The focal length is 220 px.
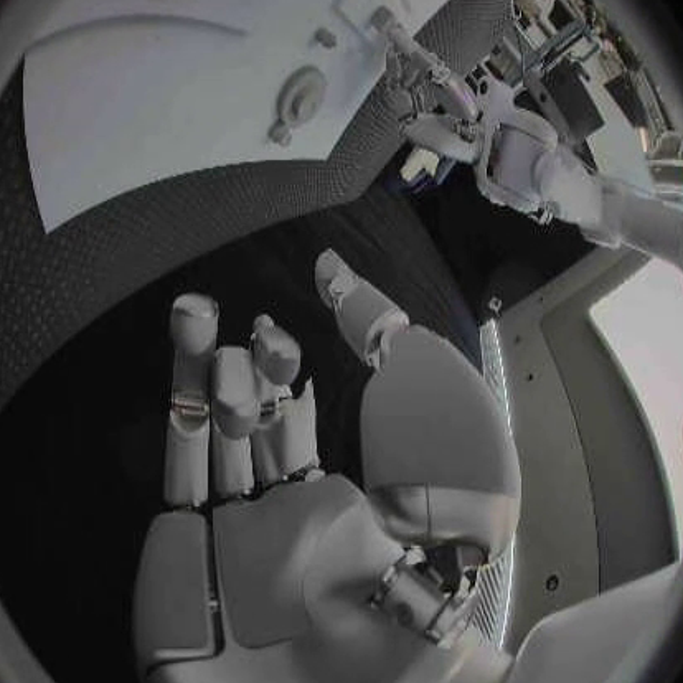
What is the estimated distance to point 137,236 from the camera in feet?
0.483

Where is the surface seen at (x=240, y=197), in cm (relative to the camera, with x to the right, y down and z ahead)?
(-13.1, -15.5, 25.0)

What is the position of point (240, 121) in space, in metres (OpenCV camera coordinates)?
(-0.091, -0.166, 0.155)

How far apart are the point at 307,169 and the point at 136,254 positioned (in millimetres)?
283

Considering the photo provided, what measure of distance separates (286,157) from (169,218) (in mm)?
168

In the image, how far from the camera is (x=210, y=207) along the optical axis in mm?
216

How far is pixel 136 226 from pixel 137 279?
0.067 m

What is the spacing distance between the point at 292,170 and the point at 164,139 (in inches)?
8.78

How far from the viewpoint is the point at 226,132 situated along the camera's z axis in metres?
0.153

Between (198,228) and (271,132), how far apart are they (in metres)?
0.127

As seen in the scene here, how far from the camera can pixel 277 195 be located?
0.328 m

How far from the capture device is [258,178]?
252 mm

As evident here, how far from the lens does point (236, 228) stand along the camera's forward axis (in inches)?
11.83

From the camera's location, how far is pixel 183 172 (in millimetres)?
147

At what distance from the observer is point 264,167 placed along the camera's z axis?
244 millimetres

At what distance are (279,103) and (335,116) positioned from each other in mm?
123

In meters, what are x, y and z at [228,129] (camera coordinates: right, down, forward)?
(-0.101, -0.158, 0.152)

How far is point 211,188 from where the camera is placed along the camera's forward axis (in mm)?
197
